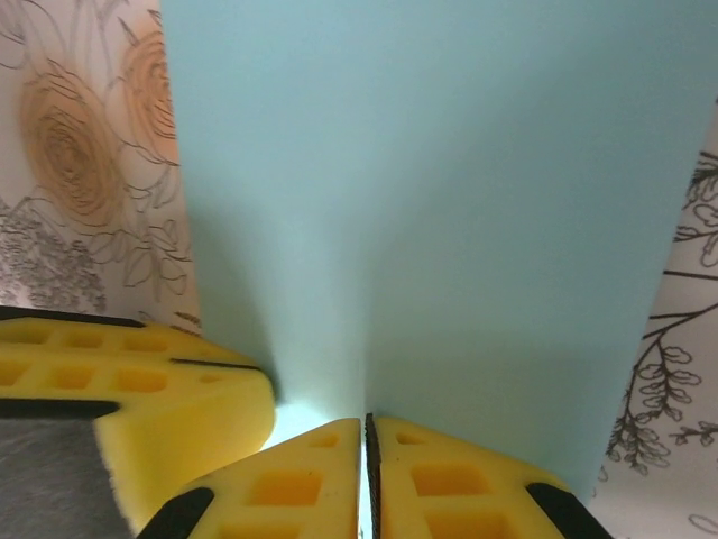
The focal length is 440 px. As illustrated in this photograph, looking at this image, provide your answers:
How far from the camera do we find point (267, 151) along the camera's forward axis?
8.3cm

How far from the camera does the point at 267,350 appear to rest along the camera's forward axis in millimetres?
102

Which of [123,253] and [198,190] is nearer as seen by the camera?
[198,190]

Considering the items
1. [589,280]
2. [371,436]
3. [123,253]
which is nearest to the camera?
[589,280]

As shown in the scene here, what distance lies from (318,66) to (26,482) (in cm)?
8.0

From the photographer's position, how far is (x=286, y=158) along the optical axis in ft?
0.27

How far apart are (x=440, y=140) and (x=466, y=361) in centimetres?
3.8

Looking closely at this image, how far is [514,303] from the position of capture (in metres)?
0.07

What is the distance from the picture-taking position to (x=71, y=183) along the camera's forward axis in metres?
0.12

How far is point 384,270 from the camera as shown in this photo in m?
0.08

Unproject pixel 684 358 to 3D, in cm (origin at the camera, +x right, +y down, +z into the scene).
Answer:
(4.7, 1.3, 6.4)

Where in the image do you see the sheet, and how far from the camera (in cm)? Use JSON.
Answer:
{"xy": [427, 191], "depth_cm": 7.1}

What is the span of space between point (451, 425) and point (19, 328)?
96mm

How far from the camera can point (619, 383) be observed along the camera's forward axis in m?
0.07

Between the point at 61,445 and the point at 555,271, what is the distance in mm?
81

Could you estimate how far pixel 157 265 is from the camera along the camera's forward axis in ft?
0.37

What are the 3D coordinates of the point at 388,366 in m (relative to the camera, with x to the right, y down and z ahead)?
(0.005, 0.019, 0.086)

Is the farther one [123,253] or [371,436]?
[123,253]
